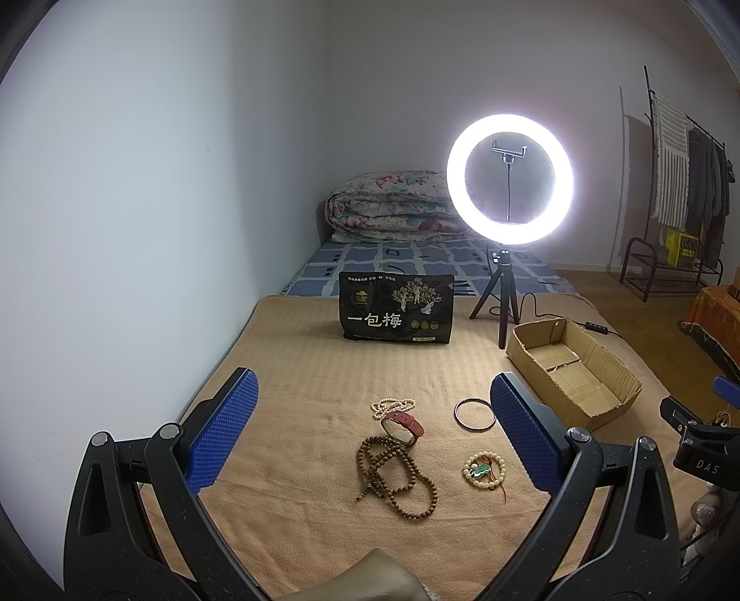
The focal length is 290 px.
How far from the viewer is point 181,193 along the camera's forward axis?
1.363 feet

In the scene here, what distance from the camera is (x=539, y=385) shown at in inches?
16.07

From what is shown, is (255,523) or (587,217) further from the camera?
(587,217)

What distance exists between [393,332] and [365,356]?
8.0 centimetres

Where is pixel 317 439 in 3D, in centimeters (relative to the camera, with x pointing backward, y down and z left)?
(-37.9, 22.0, 7.9)

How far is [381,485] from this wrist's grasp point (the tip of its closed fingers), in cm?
27.8

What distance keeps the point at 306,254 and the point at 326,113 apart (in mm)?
831

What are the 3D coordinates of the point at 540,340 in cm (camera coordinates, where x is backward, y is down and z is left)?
(-53.6, 10.6, -36.9)

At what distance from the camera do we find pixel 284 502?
0.918 ft

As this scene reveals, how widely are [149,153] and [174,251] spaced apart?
183mm

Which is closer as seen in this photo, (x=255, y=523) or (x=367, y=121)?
(x=255, y=523)

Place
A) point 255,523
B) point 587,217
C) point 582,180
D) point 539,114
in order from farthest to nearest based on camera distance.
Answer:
point 587,217, point 582,180, point 539,114, point 255,523

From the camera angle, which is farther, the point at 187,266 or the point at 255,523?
the point at 187,266

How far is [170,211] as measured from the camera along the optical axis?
15.52 inches

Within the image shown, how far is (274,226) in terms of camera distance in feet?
2.748

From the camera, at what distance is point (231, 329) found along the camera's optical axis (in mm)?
609

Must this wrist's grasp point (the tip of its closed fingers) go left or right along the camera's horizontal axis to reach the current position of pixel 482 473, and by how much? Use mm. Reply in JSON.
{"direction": "right", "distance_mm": 150}

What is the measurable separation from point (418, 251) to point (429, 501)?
1023mm

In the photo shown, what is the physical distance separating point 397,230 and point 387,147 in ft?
1.995

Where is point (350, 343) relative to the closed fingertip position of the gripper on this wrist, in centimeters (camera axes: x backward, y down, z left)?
(-47.3, 7.6, 4.5)

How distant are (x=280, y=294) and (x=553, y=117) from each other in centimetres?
196.1

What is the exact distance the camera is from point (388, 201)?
1.265 metres

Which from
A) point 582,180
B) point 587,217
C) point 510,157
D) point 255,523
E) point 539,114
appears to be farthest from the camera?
point 587,217

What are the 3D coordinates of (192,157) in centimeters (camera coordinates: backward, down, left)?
(-42.8, -26.1, 34.8)

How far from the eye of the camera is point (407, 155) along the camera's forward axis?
1545mm

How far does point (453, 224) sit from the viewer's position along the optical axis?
4.278 feet

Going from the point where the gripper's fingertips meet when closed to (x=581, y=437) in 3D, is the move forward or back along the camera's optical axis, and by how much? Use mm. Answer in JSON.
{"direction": "back", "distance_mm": 69}
